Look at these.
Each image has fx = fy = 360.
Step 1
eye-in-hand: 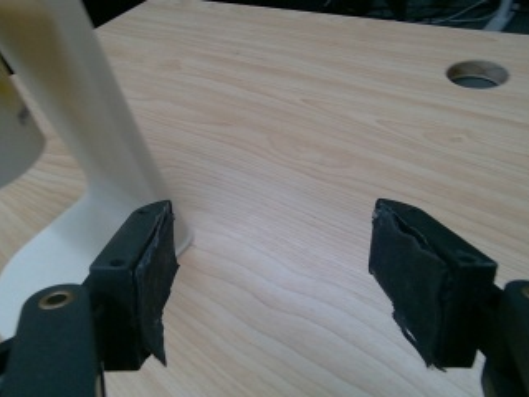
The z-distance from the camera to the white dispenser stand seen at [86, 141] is 20.5 centimeters.
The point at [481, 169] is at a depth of 25.9 centimeters.
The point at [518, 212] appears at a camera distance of 23.2 centimeters.
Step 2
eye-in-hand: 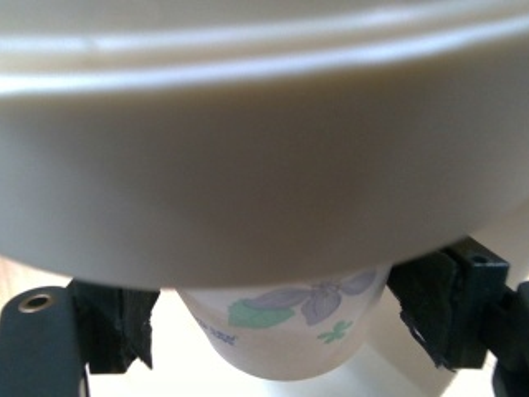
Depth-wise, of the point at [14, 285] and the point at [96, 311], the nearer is the point at [96, 311].
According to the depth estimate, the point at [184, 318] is 21.4 centimeters from the camera.
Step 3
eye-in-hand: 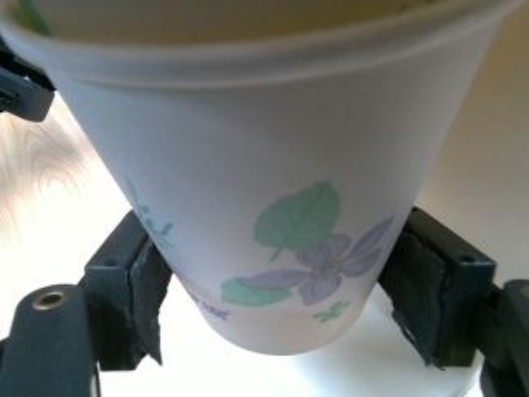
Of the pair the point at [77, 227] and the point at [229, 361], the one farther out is the point at [77, 227].
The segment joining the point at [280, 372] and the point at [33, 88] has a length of 21.5 centimeters.
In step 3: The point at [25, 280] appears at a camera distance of 20.6 centimeters.
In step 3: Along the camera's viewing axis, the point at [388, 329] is 15.4 centimeters out.
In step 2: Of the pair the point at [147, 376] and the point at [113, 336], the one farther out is the point at [147, 376].
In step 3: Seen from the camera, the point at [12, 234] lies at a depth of 23.5 centimeters.
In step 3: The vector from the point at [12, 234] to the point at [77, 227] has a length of 4.8 centimeters.
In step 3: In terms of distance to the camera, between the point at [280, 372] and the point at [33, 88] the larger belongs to the point at [33, 88].
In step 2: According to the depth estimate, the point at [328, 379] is 17.7 centimeters from the camera.
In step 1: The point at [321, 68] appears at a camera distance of 38.1 centimeters.
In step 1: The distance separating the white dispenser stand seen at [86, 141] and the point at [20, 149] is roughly 4.8 centimeters.
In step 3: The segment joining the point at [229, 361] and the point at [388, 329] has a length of 6.9 centimeters.
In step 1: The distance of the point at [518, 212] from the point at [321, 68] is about 23.0 centimeters.
